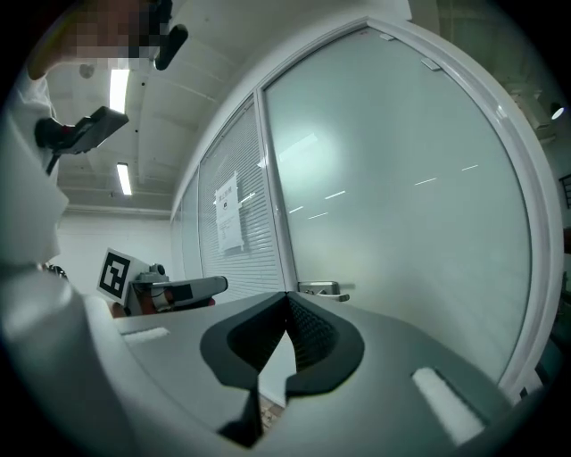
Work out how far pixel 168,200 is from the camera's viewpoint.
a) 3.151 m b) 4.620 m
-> a
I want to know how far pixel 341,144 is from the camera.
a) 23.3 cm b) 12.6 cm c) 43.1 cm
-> c
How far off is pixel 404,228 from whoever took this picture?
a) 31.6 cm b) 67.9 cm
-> a
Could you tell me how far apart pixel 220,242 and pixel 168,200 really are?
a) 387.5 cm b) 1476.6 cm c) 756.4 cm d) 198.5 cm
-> a
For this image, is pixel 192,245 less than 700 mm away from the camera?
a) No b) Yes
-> a
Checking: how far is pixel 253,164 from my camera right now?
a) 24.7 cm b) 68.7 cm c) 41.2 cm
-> b
